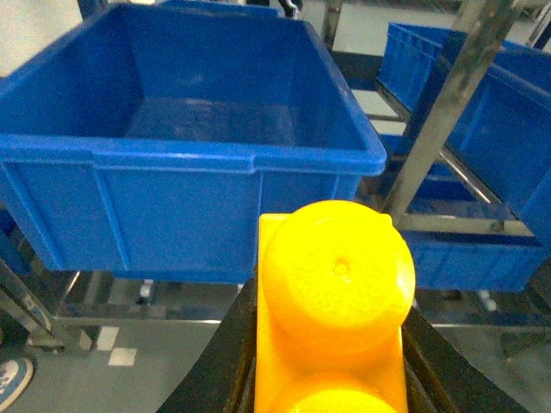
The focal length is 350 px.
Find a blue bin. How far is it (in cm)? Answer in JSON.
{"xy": [165, 125], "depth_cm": 64.3}
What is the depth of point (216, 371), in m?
0.06
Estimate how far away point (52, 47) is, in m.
0.43
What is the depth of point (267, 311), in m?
0.07
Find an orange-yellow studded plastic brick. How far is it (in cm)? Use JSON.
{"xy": [337, 274], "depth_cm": 6.3}
